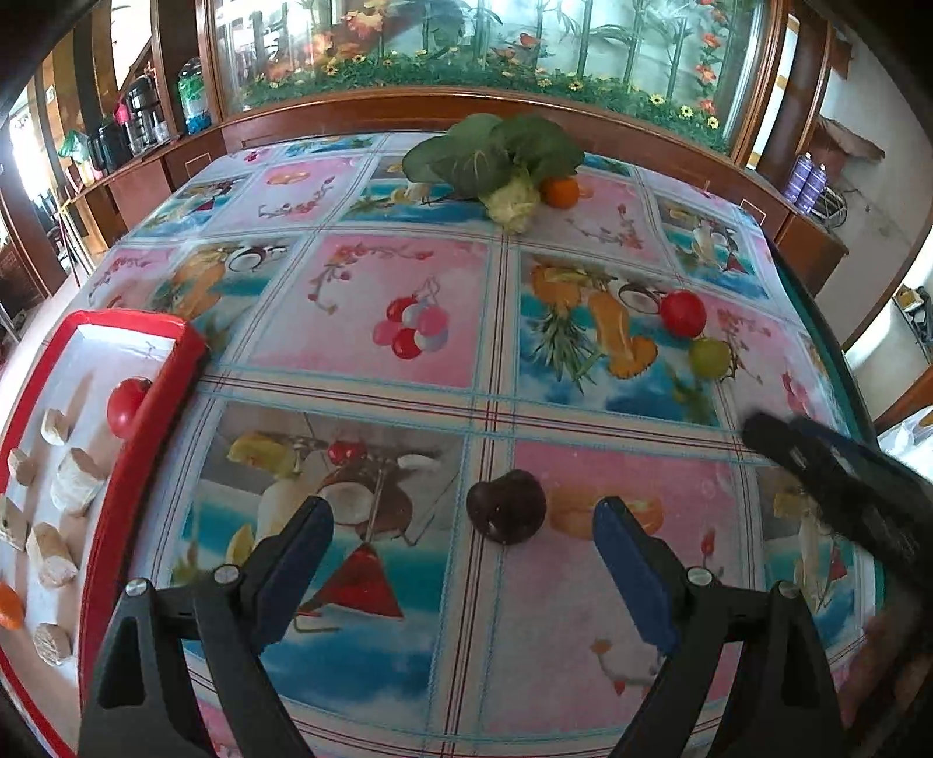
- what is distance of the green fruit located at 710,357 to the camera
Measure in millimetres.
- The camera is 169 millimetres from the green fruit located at 710,357.
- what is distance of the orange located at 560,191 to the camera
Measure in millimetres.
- The camera is 258 millimetres from the orange located at 560,191.
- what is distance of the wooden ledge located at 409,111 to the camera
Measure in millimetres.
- The camera is 790 millimetres from the wooden ledge located at 409,111.
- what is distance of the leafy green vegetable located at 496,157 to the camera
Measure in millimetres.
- The camera is 211 millimetres from the leafy green vegetable located at 496,157.
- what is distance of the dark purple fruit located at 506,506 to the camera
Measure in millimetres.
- The camera is 121 millimetres from the dark purple fruit located at 506,506.
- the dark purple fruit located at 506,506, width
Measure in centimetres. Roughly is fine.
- 3 centimetres wide.
